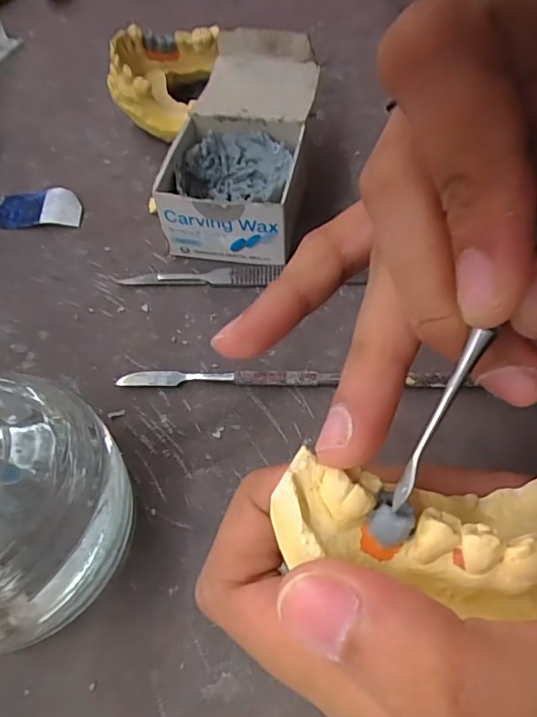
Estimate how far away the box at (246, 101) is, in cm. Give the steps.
Opposite edges: (250, 28), (218, 261)
True span ≈ 11.0 cm
Span in pixels = √((250 - 218)² + (261 - 28)²) = 235 px
Focal length ≈ 530 px
Depth = focal length × true span / span in pixels = 530 × 11.0 / 235 = 24.8 cm
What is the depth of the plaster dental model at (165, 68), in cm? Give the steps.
Opposite edges: (167, 34), (167, 143)
True span ≈ 5.9 cm
Span in pixels = 143 - 34 = 109 px
Depth = focal length × true span / span in pixels = 530 × 5.9 / 109 = 28.7 cm
